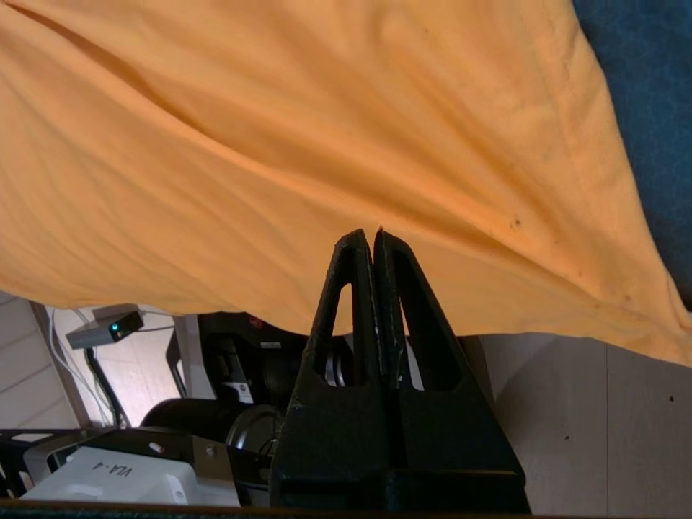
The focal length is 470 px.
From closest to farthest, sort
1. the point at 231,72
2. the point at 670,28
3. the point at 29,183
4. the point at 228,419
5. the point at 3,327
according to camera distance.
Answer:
the point at 670,28 → the point at 231,72 → the point at 29,183 → the point at 228,419 → the point at 3,327

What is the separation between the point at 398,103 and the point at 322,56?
0.039 metres

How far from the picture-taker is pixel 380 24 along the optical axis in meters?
0.183

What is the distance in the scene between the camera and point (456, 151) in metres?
0.206

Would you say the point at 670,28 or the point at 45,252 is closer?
the point at 670,28

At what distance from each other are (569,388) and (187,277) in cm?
69.4

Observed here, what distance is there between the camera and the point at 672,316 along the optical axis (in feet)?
0.636

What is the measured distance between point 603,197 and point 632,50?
54 mm

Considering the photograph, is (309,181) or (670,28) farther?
(309,181)

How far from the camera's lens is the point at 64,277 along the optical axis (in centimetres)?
38.2

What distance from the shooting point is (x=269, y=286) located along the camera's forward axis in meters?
0.291

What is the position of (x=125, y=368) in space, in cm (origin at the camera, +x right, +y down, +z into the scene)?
(-61.7, 30.6, 127.7)

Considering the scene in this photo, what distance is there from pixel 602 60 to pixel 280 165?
0.144m

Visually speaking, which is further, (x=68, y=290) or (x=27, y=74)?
(x=68, y=290)

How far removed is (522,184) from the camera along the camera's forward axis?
0.202 m

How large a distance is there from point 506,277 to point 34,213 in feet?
1.077

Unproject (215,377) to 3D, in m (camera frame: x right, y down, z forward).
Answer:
(-0.240, 0.216, 0.844)

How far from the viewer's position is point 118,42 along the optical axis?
0.771 ft

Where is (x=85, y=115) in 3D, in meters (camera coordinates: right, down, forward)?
(-0.154, -0.085, 0.268)

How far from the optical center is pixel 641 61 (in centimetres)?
17.0

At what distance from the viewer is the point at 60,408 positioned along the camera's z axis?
1393 mm

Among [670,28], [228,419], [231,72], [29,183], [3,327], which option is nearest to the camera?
[670,28]

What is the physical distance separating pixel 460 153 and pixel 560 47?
54 millimetres
